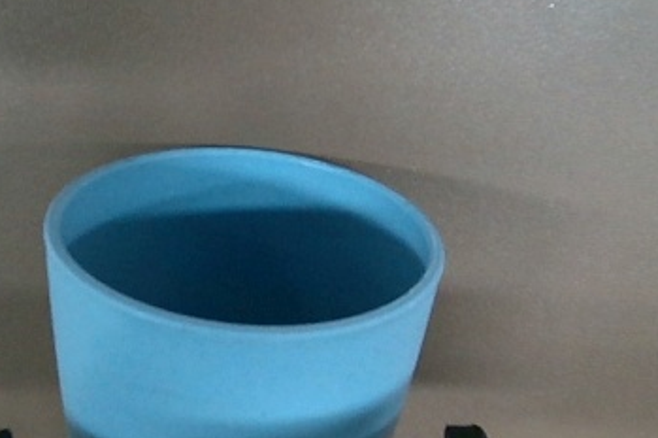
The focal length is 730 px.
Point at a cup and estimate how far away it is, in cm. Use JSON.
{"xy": [244, 289], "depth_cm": 18.6}
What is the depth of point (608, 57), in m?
0.17
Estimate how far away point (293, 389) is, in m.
0.12
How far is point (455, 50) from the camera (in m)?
0.17
